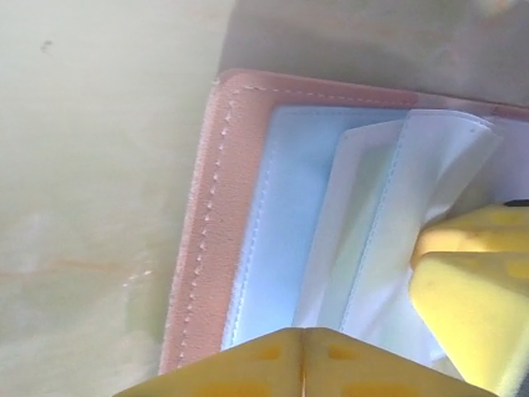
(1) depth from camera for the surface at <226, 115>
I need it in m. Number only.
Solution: 0.093
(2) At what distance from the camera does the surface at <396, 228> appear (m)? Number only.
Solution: 0.139
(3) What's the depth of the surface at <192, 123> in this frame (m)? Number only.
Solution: 0.093
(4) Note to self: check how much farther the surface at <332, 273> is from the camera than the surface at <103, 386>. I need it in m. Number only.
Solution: 0.021
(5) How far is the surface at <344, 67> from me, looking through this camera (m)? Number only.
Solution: 0.109
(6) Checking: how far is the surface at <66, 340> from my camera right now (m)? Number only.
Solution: 0.098
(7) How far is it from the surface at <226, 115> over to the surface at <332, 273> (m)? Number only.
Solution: 0.057
